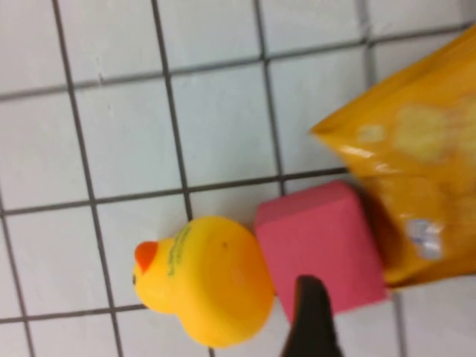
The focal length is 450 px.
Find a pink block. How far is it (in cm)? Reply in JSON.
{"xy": [319, 245], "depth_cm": 15.5}
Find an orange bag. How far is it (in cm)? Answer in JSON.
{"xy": [416, 148], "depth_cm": 15.6}
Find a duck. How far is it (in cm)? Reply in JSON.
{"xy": [208, 280], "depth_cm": 15.2}
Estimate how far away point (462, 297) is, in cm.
18.8
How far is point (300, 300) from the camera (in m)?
0.099
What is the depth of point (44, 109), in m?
0.187
